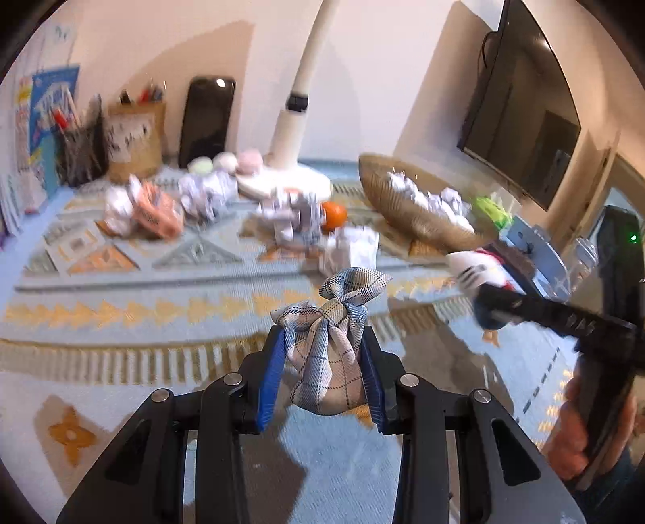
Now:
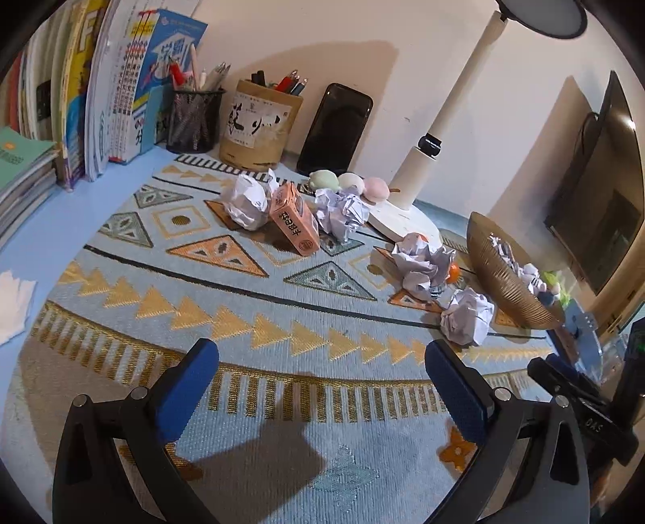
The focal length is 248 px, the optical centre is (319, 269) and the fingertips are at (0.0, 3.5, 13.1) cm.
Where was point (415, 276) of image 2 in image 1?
[280, 227]
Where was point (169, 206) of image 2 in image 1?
[68, 235]
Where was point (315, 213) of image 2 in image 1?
[179, 200]
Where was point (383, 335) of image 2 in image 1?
[248, 291]
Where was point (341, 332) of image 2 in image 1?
[203, 298]
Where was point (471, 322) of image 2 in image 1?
[345, 257]
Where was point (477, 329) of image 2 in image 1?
[355, 263]
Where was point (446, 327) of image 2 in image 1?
[327, 269]
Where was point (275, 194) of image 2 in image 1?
[138, 196]
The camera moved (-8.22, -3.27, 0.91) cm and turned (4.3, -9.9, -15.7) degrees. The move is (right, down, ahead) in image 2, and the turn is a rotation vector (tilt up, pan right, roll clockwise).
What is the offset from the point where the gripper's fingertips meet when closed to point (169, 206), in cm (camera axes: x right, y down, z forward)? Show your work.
In image 1: (68, 235)
Lens distortion: too large to triangulate
Estimated depth ≈ 20.6 cm
Right of the camera ≈ -14.7 cm
Down from the camera ≈ -6.1 cm
Offset = (right, down, depth) − fingertips = (-14.7, -6.1, 20.6) − (0.0, 3.5, 13.1) = (-14.7, -9.6, 7.5) cm
Between the fingers? no
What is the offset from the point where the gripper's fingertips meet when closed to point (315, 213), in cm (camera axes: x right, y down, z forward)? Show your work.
In image 1: (179, 200)
Lens distortion: too large to triangulate
Estimated depth ≈ 26.2 cm
Right of the camera = (x − centre x) × depth / focal length = (315 − 319) × 26.2 / 248 = -0.4 cm
Down from the camera = (y − centre y) × depth / focal length = (213 − 269) × 26.2 / 248 = -5.9 cm
Offset = (right, down, depth) − fingertips = (-0.4, -5.9, 26.2) − (0.0, 3.5, 13.1) = (-0.4, -9.4, 13.1) cm
Between the fingers? no
